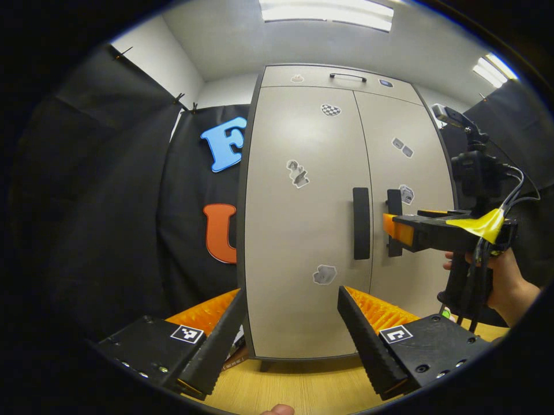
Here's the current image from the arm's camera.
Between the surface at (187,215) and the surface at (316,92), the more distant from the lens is the surface at (187,215).
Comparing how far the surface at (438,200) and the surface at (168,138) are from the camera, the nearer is the surface at (438,200).
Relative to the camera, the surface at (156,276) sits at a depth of 579 mm.
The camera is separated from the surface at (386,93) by 353 mm.
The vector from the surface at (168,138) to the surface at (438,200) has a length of 1034 mm.
